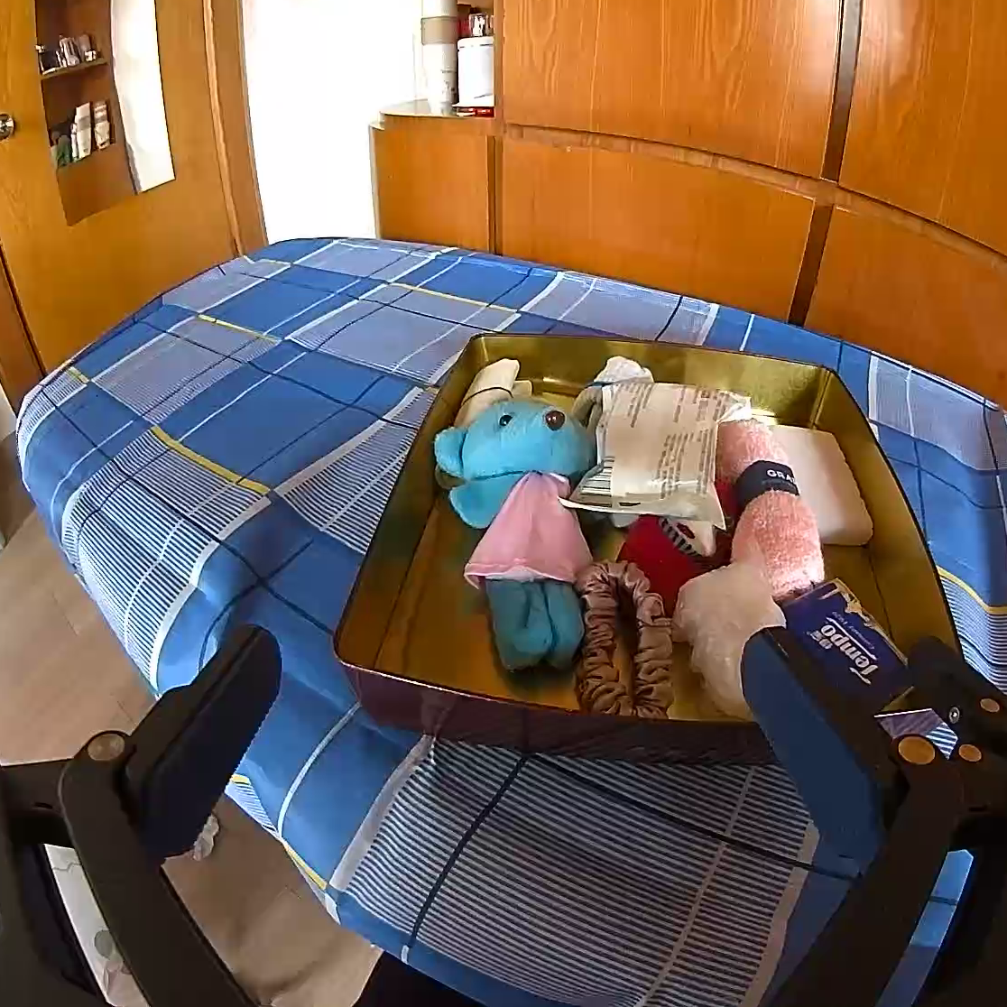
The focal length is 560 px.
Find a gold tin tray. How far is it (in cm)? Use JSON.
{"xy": [411, 643], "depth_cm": 25.1}
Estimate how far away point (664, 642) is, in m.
0.224
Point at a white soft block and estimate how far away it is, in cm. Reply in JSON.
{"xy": [822, 472], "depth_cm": 30.9}
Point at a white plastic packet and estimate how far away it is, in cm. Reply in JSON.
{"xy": [657, 431], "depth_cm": 27.1}
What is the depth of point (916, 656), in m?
0.138
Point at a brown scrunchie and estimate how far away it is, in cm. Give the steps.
Location: (612, 586)
Edge pixels: (582, 640), (671, 639)
Size in pixels = sqrt((671 - 582)^2 + (640 - 639)^2) = 89 px
True size ≈ 3.9 cm
Distance = focal length * true size / size in pixels = 560 * 3.9 / 89 = 24.5 cm
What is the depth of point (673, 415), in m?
0.275
